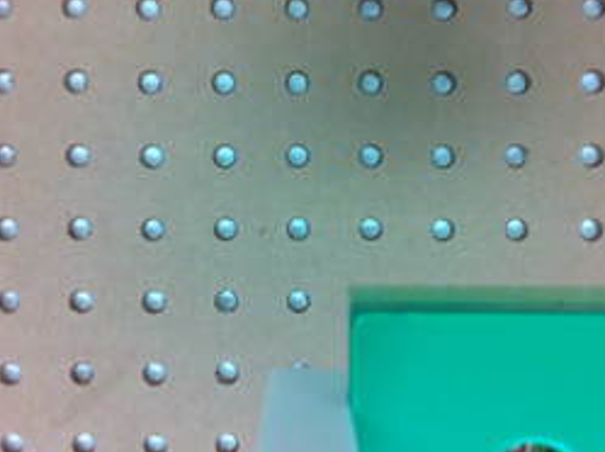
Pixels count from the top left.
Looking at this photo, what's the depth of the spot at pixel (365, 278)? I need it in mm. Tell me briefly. The spot at pixel (365, 278) sits 260 mm from the camera.
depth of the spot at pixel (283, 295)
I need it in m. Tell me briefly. From the lens, the spot at pixel (283, 295) is about 0.262 m away.
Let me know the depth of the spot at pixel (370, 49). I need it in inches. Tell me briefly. The distance from the camera to the spot at pixel (370, 49) is 9.9 in.
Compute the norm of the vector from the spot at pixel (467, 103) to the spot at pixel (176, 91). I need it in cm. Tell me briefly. distance from the spot at pixel (467, 103) to the spot at pixel (176, 91) is roughly 10.0 cm
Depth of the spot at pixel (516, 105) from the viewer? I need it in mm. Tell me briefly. The estimated depth of the spot at pixel (516, 105) from the camera is 252 mm.
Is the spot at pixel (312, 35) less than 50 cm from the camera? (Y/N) Y
